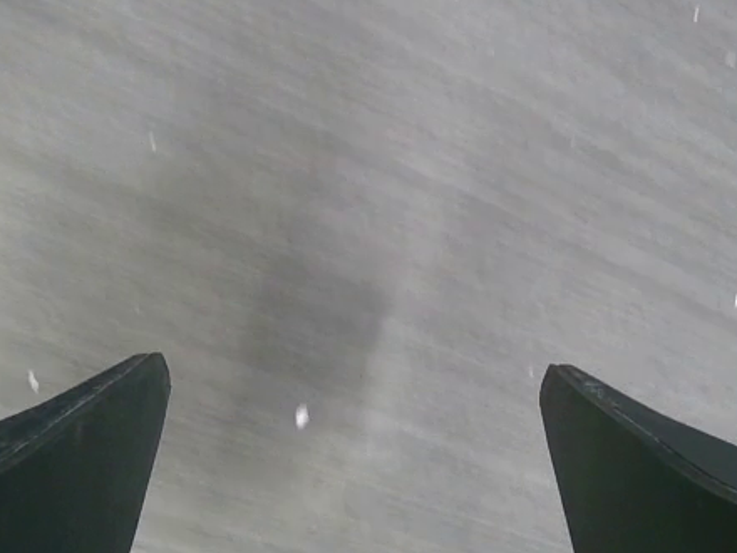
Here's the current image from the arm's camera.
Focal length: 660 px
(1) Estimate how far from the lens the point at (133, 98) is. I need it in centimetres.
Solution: 19.4 cm
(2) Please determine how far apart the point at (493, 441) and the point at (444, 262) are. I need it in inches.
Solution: 2.6 in
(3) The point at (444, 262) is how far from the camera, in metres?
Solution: 0.220 m
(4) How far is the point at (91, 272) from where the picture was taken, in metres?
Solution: 0.192 m
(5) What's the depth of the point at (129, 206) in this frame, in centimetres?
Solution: 19.5 cm
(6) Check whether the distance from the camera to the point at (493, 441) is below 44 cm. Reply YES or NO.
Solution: YES
